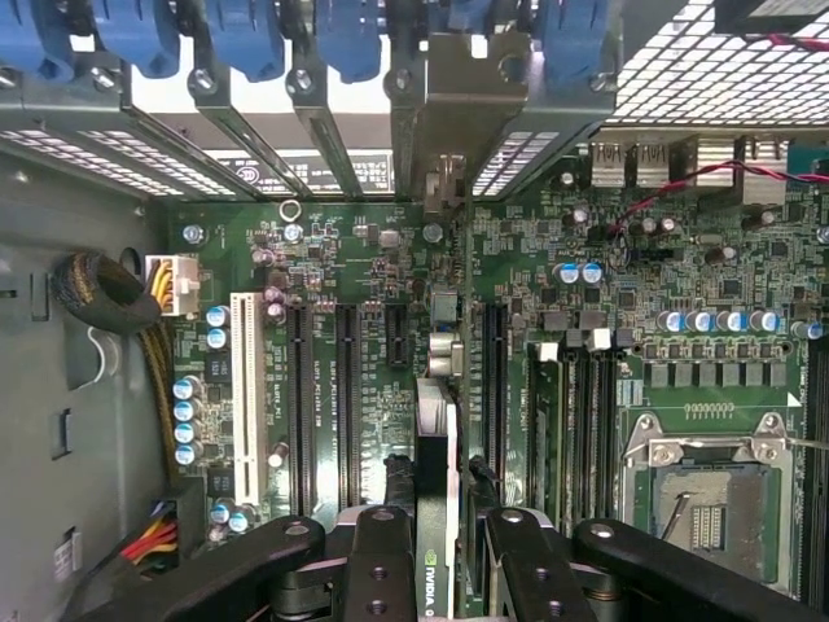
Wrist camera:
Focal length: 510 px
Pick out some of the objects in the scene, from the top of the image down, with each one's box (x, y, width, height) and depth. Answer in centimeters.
blue plastic latch: [206, 0, 79, 83]; 9.1 cm
blue plastic latch: [92, 0, 88, 79]; 9.1 cm
blue plastic latch: [315, 0, 66, 84]; 9.4 cm
blue plastic latch: [536, 0, 73, 87]; 9.2 cm
green motherboard: [170, 184, 659, 411]; 21.6 cm
blue silver capacitor: [580, 262, 24, 23]; 21.3 cm
blue silver capacitor: [553, 263, 26, 22]; 21.3 cm
white expansion slot: [231, 293, 37, 212]; 20.3 cm
black memory slot: [335, 305, 26, 204]; 21.4 cm
black expansion slot: [286, 305, 31, 211]; 21.4 cm
black memory slot: [482, 305, 26, 177]; 21.5 cm
blue silver capacitor: [205, 306, 26, 22]; 20.8 cm
blue silver capacitor: [206, 328, 23, 22]; 20.8 cm
black memory slot: [595, 352, 23, 166]; 21.9 cm
blue silver capacitor: [172, 376, 31, 24]; 20.8 cm
blue silver capacitor: [174, 399, 28, 23]; 20.7 cm
blue silver capacitor: [174, 420, 27, 24]; 20.8 cm

